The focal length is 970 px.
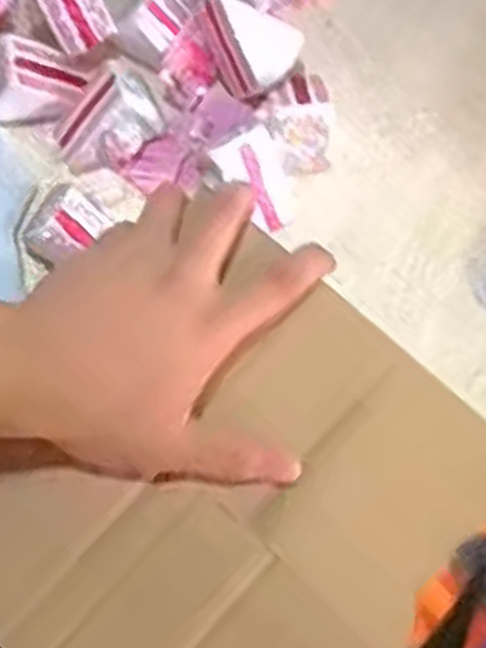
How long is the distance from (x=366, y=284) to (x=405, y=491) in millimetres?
375

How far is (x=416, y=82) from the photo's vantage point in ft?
2.856

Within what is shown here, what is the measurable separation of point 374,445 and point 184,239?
0.438 ft

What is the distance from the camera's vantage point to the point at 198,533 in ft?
1.486

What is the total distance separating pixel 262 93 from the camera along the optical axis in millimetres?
831

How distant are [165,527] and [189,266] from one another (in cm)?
12.2

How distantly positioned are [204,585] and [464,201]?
1.640ft

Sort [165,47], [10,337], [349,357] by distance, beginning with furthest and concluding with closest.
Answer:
[165,47] > [349,357] > [10,337]

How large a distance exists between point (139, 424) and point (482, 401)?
449 mm

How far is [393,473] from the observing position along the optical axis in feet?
1.530

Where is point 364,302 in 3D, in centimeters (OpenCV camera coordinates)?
(10.1, -1.8, 81.9)

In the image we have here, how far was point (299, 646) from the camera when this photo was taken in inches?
17.38

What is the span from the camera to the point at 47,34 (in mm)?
852

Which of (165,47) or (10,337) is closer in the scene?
(10,337)

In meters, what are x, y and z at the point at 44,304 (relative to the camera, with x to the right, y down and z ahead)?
(-0.091, -0.009, 0.436)

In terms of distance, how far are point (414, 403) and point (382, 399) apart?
15 millimetres

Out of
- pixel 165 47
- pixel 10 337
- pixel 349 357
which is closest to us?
pixel 10 337

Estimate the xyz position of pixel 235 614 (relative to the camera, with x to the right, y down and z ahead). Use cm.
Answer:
(-0.4, 13.1, 44.6)

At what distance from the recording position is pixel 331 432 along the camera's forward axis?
0.469 metres

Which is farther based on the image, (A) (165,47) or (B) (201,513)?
(A) (165,47)

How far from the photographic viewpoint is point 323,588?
0.449 metres

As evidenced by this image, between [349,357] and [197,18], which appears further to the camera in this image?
[197,18]

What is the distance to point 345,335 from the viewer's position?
48.2 cm
